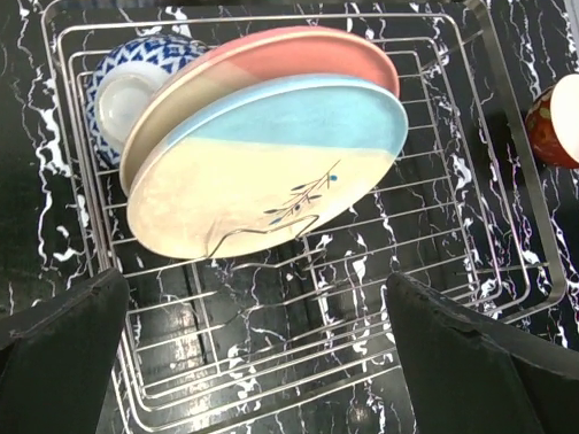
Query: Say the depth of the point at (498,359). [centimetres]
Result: Maybe 8.4 cm.
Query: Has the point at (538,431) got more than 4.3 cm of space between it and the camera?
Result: yes
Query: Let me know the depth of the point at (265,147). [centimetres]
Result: Somewhere near 28.6 cm.
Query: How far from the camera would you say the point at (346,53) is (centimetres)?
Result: Estimated at 26.9 cm.
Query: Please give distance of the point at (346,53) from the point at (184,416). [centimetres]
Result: Roughly 31.9 cm in a straight line.
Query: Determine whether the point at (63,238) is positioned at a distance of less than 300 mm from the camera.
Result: no
